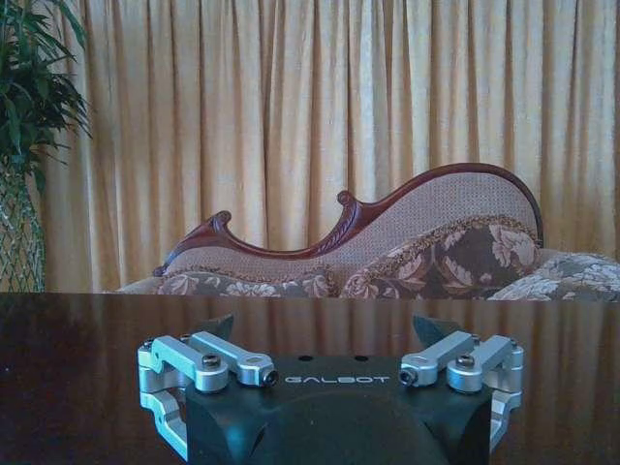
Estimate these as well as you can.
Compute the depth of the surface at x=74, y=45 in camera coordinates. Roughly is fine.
224 cm

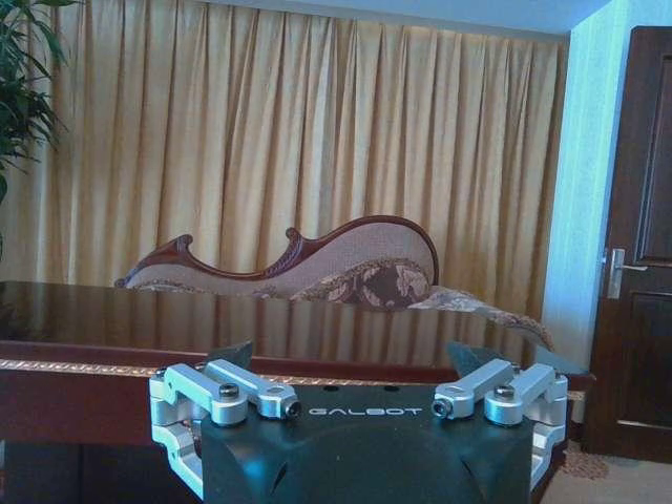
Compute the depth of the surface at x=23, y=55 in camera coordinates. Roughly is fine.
211 cm

